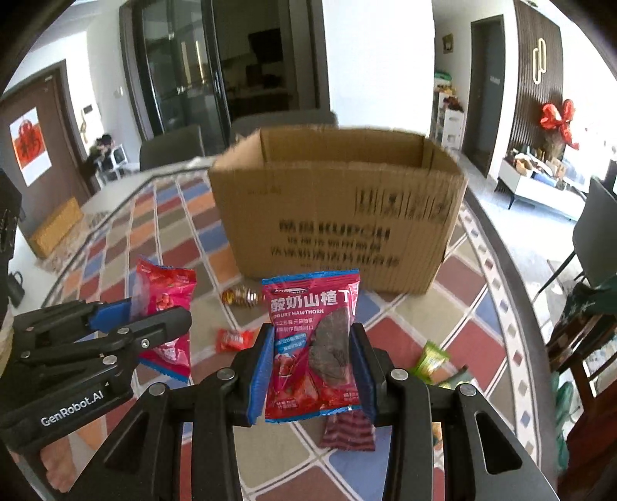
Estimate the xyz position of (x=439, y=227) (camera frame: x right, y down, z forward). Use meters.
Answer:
(0.110, -0.033, 0.183)

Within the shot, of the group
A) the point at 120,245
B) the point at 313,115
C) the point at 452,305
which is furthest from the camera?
the point at 313,115

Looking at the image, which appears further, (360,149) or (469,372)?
(360,149)

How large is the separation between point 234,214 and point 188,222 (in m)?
0.26

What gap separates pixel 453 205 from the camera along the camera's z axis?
0.539ft

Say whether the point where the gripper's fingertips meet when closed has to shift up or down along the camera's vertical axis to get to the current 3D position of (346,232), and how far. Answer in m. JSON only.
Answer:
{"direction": "up", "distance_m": 0.066}

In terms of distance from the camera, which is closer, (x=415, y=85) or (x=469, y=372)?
(x=469, y=372)

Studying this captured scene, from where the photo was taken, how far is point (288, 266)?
0.860 ft

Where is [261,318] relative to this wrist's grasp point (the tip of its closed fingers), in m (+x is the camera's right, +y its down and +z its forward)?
(-0.057, 0.023, 0.127)

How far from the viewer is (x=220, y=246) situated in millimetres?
352

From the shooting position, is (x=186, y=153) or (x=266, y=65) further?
(x=266, y=65)

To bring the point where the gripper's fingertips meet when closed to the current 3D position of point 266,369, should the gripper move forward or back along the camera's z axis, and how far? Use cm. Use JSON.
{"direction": "back", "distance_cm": 3.9}

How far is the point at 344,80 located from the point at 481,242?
120.7 cm

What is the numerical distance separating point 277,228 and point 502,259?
338mm

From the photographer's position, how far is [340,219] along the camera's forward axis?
201 millimetres

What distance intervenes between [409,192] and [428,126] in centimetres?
135.9

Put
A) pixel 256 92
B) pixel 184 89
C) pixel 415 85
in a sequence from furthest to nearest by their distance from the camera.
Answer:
pixel 256 92 → pixel 184 89 → pixel 415 85

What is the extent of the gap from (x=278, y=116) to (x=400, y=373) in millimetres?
781

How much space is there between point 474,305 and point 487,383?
0.10 meters

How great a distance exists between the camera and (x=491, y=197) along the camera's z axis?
178.7cm

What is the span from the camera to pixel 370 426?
0.16 m

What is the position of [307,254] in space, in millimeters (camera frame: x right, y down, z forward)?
(-4, -11, 241)

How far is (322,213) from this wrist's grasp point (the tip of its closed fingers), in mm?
108

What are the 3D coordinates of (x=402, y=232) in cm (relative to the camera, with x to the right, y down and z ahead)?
(7.9, -2.9, 19.6)

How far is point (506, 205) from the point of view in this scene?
66.07 inches

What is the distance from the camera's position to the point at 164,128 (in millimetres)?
1454

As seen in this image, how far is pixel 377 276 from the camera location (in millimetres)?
245
